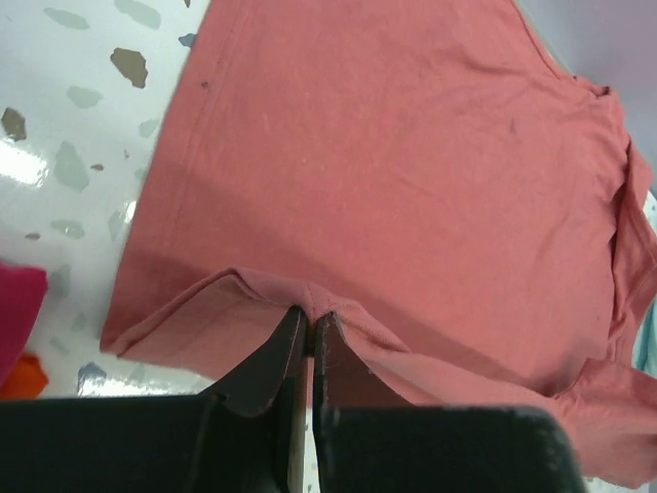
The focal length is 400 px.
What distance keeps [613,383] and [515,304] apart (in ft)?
0.46

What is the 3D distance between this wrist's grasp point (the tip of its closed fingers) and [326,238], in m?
0.12

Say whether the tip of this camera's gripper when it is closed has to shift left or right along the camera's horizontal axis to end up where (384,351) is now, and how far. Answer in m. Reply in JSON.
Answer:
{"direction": "right", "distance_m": 0.038}

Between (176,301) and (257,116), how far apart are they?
11.6cm

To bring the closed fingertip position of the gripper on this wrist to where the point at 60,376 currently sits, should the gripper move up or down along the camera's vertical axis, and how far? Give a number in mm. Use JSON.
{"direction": "down", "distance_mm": 35}

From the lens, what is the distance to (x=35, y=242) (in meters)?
0.18

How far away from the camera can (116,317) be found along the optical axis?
199 millimetres

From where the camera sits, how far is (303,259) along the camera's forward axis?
0.845 feet

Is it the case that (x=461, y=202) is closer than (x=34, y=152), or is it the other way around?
(x=34, y=152)

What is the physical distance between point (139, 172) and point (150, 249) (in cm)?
3.9

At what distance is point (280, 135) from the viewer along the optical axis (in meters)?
0.24

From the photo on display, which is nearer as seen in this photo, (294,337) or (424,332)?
(294,337)

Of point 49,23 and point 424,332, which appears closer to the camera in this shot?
point 49,23

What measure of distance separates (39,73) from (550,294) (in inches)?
18.38

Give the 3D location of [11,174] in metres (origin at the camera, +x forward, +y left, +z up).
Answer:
(0.173, 0.141, 0.033)

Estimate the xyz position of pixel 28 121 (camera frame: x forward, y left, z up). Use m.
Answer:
(0.175, 0.136, 0.057)

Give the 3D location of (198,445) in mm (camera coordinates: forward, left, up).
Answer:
(34, 12, -17)

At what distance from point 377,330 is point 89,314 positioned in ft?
0.49

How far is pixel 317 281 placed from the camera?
26.5 cm

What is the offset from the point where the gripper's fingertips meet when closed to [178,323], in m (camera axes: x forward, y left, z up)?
(0.049, 0.070, -0.012)

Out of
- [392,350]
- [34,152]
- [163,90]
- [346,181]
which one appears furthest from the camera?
[346,181]

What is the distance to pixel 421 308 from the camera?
0.32 metres

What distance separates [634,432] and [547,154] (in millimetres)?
301

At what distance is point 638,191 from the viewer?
48.3 cm

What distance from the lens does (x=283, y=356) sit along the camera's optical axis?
9.6 cm

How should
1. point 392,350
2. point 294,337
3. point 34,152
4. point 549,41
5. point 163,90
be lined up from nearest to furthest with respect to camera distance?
point 294,337 → point 34,152 → point 163,90 → point 392,350 → point 549,41

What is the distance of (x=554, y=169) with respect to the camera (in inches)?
16.69
